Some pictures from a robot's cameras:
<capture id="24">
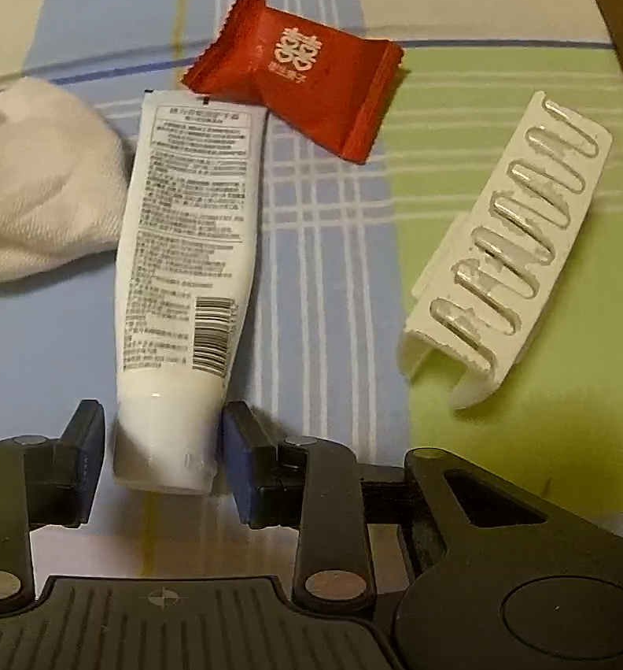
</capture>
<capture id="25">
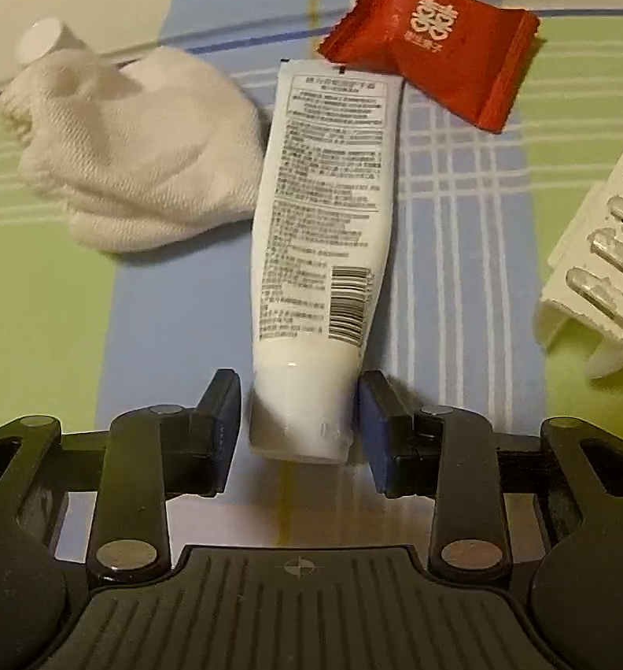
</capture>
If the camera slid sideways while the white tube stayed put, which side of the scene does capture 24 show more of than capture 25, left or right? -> right
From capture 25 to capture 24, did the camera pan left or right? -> right
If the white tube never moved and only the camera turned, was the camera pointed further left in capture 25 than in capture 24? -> yes
